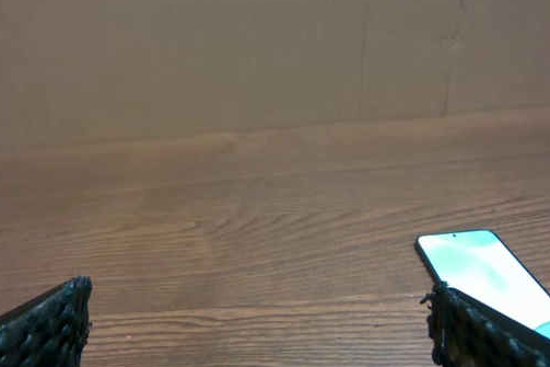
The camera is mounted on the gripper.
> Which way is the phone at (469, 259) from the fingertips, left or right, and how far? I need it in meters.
right 0.180
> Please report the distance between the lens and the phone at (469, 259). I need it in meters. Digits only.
0.310
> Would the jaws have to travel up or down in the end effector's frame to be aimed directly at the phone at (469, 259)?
down
